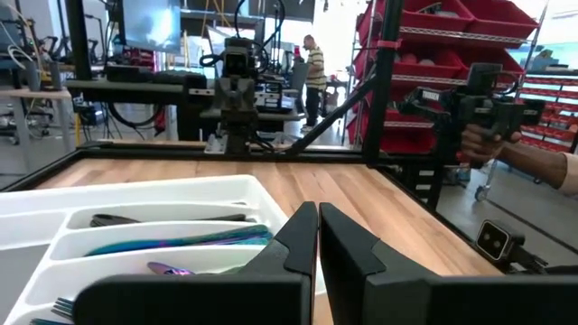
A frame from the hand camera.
- In terms of distance to the camera, which is greater: the spot at pixel (522, 51) or the spot at pixel (169, 103)?
= spot at pixel (522, 51)
- Which one is more in the foreground, the spot at pixel (70, 234) or the spot at pixel (155, 32)?
= spot at pixel (70, 234)
- How much farther into the scene does the spot at pixel (15, 20) lie than the spot at pixel (283, 193) in centimeters? Number only.
= 305.7
- What's the camera depth reading for the spot at pixel (92, 70) in centimeters? Number only.
= 107.3
- need distance the spot at pixel (15, 20) to the spot at pixel (283, 193)
(in centimeters) Number only.
= 497.0
- How far from the spot at pixel (92, 70) is the spot at pixel (169, 103) in centimeters? Number only.
= 32.6
